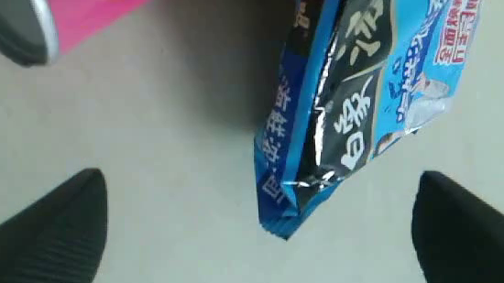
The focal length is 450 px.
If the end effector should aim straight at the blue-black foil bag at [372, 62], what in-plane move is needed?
Correction is 0.039m to the right and 0.019m up.

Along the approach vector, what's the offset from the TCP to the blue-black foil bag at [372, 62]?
0.058m forward.

